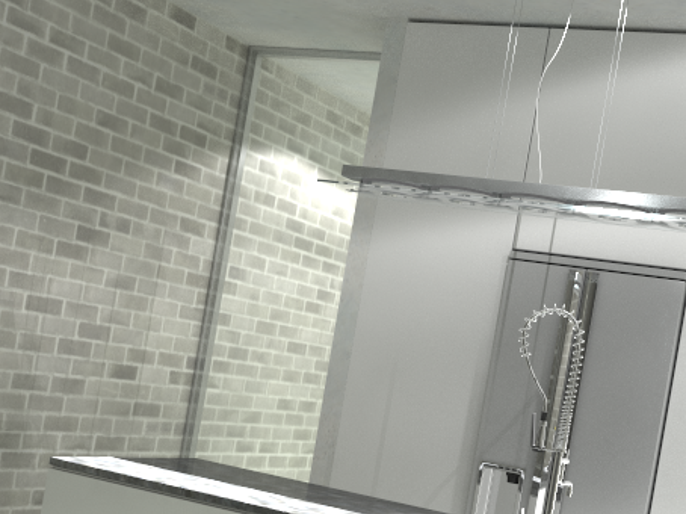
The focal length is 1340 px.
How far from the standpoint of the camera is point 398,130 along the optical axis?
6043mm

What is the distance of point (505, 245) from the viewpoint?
5.75 metres

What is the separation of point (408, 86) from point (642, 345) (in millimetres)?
1580

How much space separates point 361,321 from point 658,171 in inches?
56.4

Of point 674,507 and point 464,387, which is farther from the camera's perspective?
point 464,387

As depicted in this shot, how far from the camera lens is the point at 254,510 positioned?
3.95m

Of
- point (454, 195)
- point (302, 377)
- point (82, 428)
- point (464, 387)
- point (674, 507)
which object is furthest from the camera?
point (302, 377)

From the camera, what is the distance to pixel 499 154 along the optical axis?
5.82 m

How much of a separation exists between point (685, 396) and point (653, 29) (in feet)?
4.99

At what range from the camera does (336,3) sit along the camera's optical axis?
607cm

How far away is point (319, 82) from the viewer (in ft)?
23.0

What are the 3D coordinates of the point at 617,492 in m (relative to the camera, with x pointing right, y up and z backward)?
(1.10, -0.95, -5.35)

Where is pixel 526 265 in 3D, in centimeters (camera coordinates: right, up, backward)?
(77, -4, -565)

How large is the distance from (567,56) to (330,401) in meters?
1.81

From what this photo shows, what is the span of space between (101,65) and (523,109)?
1895 mm

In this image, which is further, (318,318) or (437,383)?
(318,318)

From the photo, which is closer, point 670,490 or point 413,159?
point 670,490

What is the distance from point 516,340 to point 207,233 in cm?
208

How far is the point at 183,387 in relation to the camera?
7010mm

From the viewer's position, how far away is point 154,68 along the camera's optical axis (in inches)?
255

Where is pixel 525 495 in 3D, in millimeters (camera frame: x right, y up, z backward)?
(756, -987, -5510)

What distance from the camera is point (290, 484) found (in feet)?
15.4

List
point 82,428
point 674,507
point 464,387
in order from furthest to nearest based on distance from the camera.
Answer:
1. point 82,428
2. point 464,387
3. point 674,507
